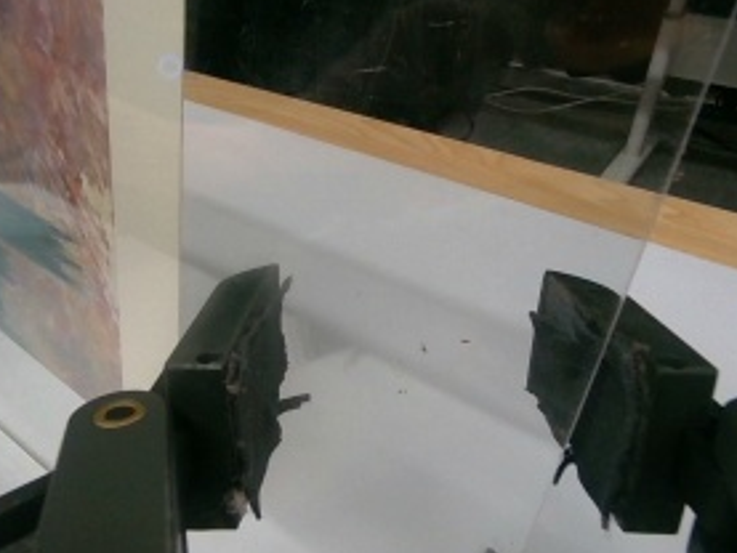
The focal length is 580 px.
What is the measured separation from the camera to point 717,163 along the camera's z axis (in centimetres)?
162.2

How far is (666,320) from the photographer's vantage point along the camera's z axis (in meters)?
0.276

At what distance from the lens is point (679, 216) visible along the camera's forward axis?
0.372m

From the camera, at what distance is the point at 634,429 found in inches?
2.99

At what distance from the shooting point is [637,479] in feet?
0.251

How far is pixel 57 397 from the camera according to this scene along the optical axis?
0.247m

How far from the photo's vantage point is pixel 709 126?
5.841 ft

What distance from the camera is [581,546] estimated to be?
197mm
